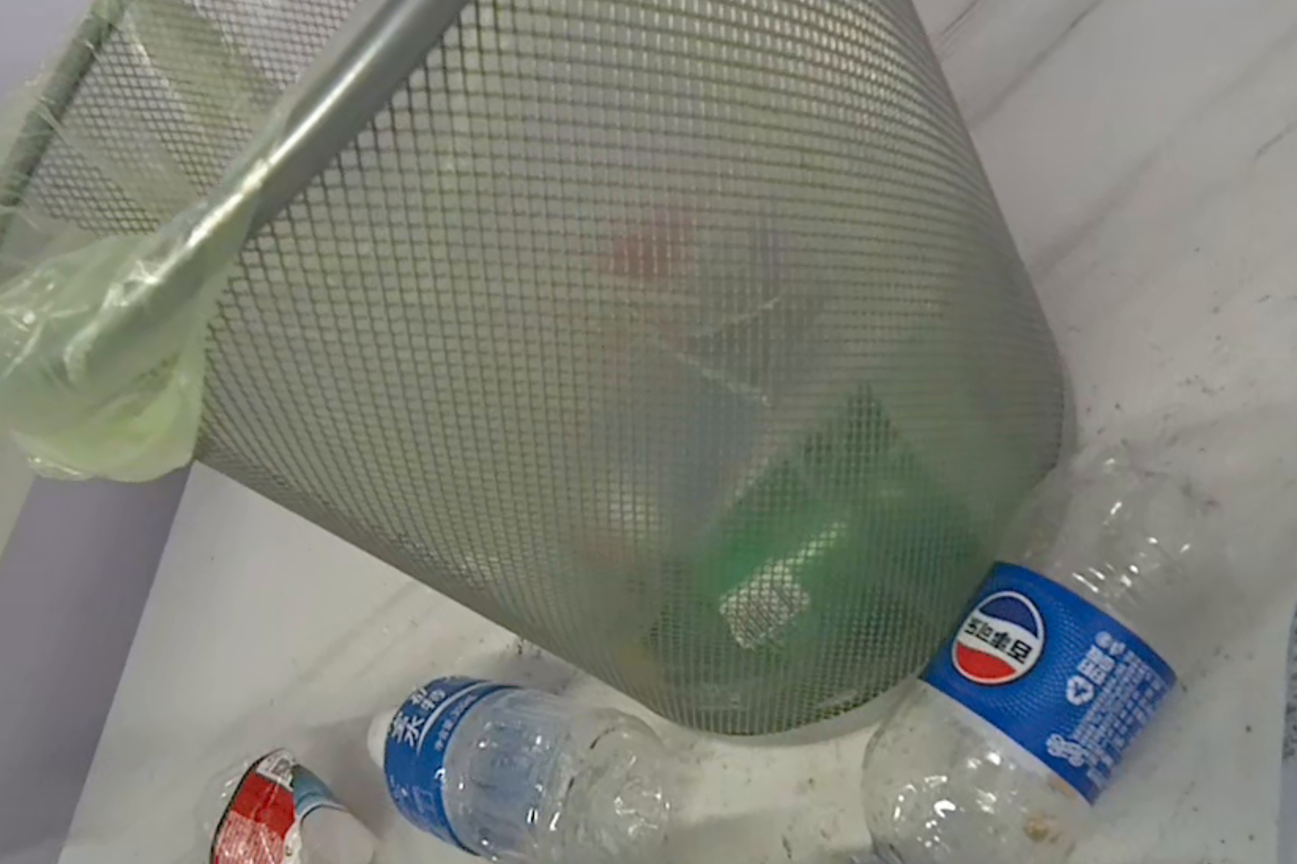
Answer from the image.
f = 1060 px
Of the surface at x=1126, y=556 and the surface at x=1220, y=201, the surface at x=1126, y=556 is higher.
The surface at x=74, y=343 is 283 millimeters above the work surface.
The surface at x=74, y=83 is 278 millimeters above the work surface.
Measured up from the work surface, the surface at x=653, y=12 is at 244 millimeters.
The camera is 336 millimeters above the work surface.
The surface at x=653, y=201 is 218 millimeters above the work surface.
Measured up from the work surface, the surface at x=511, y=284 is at 230 millimeters.
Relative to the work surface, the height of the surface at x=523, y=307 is 224 millimeters.
